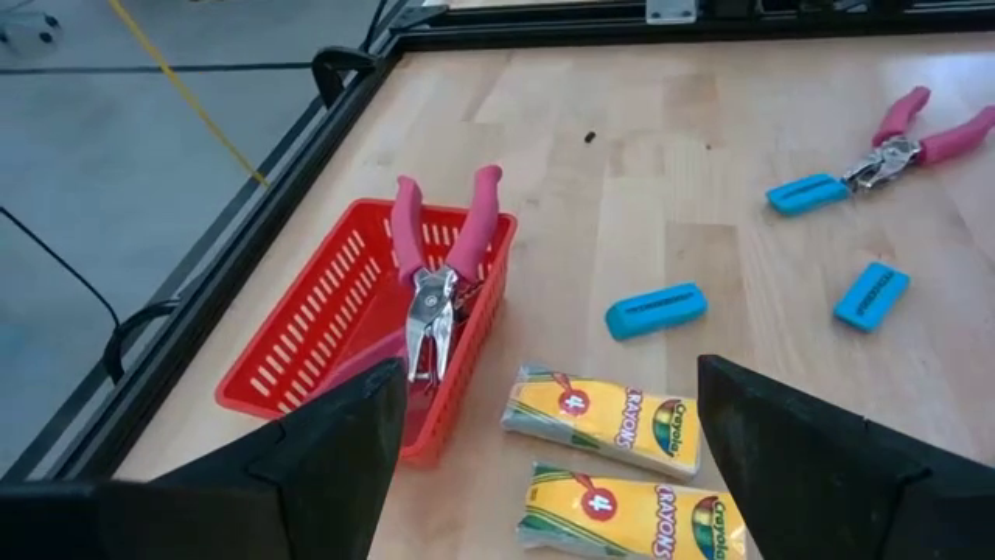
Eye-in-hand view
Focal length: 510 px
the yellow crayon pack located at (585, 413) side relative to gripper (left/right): right
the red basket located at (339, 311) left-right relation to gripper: left
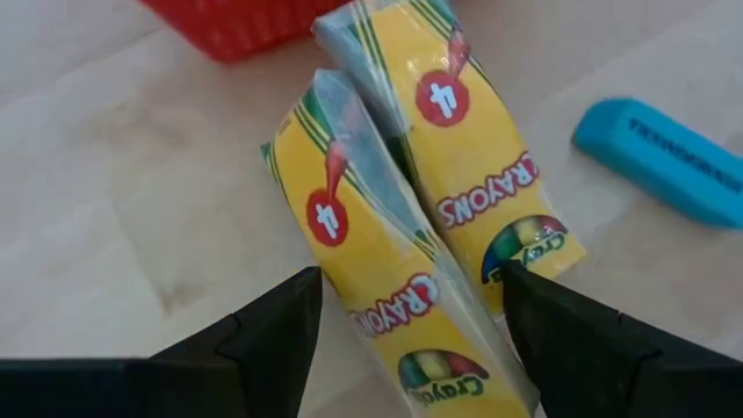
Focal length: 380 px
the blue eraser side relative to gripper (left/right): right
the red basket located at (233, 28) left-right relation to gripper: left
